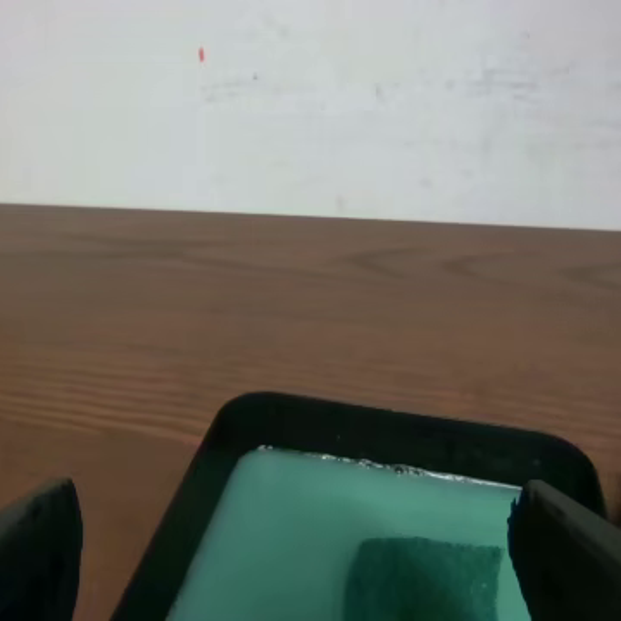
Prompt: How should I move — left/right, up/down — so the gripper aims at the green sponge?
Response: Right by 51 mm; down by 127 mm.

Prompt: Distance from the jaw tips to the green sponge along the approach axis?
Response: 87 mm.

